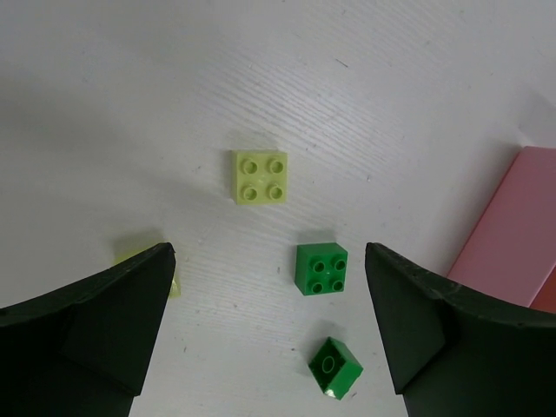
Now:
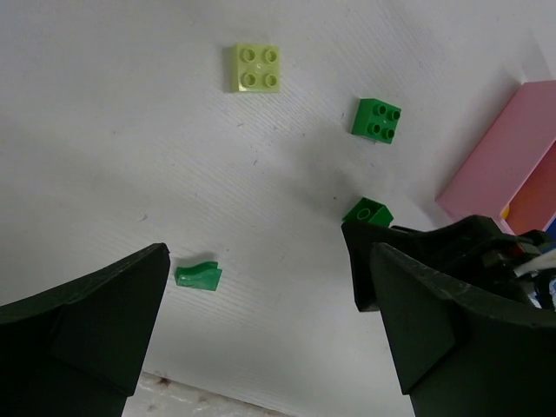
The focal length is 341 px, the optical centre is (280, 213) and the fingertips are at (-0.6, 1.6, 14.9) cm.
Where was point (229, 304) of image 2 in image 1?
out of view
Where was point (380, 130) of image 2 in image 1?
[323, 287]
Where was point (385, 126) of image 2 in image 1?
[329, 279]
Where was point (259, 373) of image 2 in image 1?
out of view
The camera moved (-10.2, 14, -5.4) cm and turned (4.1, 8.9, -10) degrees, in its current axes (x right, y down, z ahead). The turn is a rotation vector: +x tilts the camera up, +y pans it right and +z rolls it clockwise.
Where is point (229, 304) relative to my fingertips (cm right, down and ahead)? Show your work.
Match in image 1: out of view, so can't triangulate
Depth by eye ~ 30.0 cm
Right of the camera = (x - centre x) * depth / focal length = (229 - 280) * 30.0 / 341 = -4.5 cm
Down from the camera = (y - centre y) * depth / focal length = (304 - 213) * 30.0 / 341 = 8.0 cm
Offset = (right, down, depth) - fingertips = (-4.5, 8.0, 30.0) - (-0.6, 1.6, 14.9) = (-3.9, 6.4, 15.1) cm
Between the fingers? no
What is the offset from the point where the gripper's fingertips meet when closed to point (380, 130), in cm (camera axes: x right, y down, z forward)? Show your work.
Match in image 1: (323, 287)
Lens distortion: small
With the camera's turn undone = (323, 287) rotated by (-4.1, -8.9, 10) degrees = (255, 314)
Parallax in y = 314 - 130 = 184 px
Pixels from centre = 314 - 213 = 101 px
Depth = (focal length * move down - pixels from centre * move ahead) / parallax = (341 * 14 - 101 * (-5.4)) / 184 = (4774 - (-545.4)) / 184 = 5319.4 / 184 = 28.9 cm
Right of the camera = (x - centre x) * depth / focal length = (380 - 280) * 28.9 / 341 = 8.5 cm
Down from the camera = (y - centre y) * depth / focal length = (130 - 213) * 28.9 / 341 = -7.0 cm
Offset = (right, down, depth) - fingertips = (8.5, -7.0, 28.9) - (-0.6, 1.6, 14.9) = (9.1, -8.6, 14.0) cm
Between the fingers? no
